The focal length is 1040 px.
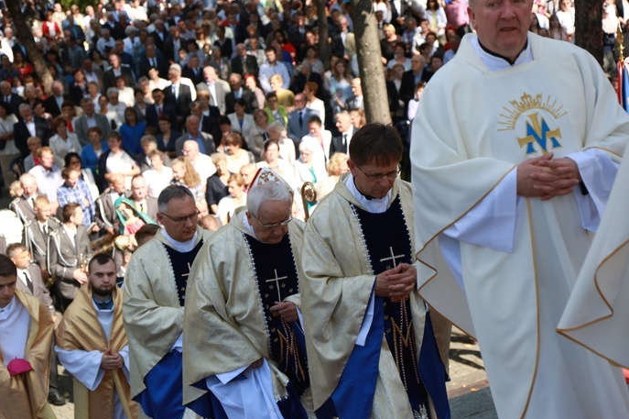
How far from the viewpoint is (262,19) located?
71.2ft

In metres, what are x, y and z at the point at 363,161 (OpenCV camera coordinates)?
(0.25, -0.24, 5.30)

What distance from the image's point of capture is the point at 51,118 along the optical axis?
16547mm

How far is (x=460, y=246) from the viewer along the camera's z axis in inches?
175

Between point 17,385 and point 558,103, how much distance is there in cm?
547

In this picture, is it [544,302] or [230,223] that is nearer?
[544,302]

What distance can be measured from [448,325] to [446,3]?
1502 centimetres

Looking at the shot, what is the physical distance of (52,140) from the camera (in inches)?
577

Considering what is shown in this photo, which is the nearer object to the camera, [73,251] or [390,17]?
[73,251]

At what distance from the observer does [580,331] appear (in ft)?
12.1

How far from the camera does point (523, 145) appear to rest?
13.9 ft

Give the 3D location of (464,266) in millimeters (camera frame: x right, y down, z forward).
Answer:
(633, 239, 4380)

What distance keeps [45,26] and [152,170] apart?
12.1m

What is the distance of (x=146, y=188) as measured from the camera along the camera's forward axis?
11345 millimetres

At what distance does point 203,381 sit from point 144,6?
65.4ft

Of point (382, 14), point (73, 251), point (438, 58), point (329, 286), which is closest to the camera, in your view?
point (329, 286)

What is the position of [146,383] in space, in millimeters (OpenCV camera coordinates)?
(-1079, 1114, 6633)

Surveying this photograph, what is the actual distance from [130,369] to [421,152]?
322cm

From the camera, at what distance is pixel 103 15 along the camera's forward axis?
23.9 m

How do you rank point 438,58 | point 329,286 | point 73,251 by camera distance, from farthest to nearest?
1. point 438,58
2. point 73,251
3. point 329,286

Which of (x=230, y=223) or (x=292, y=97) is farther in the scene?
(x=292, y=97)

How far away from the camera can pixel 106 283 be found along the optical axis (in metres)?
7.93

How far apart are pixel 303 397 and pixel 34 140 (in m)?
8.92
